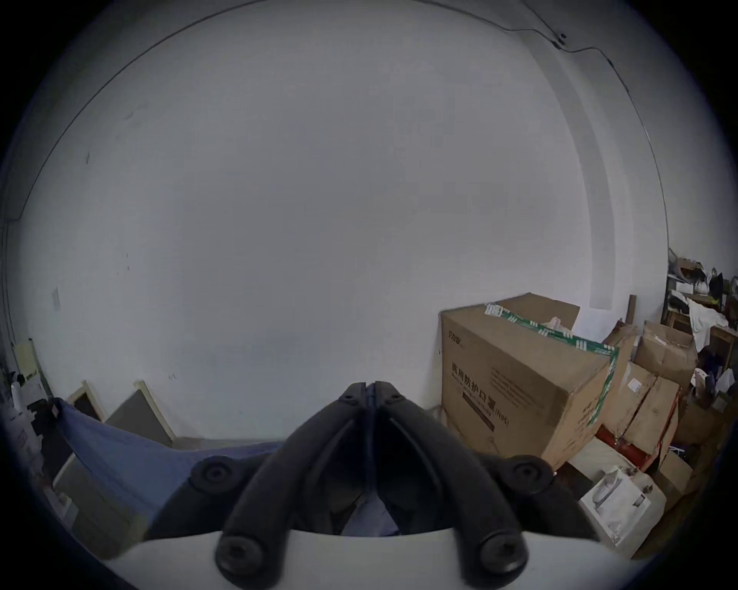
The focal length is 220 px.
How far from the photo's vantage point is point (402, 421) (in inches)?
2.85

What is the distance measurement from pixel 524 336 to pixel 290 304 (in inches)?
30.60

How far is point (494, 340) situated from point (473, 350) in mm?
106

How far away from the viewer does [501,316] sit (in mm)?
723

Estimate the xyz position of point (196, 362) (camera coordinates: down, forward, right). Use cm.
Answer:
(28.3, 71.2, -73.3)

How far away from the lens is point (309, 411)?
0.84 m

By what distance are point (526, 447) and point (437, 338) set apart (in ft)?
1.83

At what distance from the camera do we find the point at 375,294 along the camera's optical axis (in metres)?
0.79

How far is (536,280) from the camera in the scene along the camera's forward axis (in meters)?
0.89

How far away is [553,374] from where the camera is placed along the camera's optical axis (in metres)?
0.35

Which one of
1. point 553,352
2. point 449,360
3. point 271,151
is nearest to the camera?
point 553,352

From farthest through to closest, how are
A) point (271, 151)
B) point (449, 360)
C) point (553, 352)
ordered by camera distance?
point (449, 360) → point (271, 151) → point (553, 352)

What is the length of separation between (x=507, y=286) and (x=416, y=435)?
1.01 meters

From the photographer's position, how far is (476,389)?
2.123 feet

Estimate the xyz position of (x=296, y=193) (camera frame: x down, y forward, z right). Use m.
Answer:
(-0.347, 0.667, -0.245)

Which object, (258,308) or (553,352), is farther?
(258,308)

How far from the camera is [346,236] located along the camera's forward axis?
0.73 metres

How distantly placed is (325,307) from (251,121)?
0.78 metres

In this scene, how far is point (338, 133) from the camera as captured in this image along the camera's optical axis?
634mm

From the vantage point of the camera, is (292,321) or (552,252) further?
(552,252)

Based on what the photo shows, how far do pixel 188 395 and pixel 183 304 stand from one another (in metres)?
0.46

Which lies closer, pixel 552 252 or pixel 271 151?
pixel 271 151

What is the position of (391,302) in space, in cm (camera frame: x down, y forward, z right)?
(2.6, 80.9, 8.5)
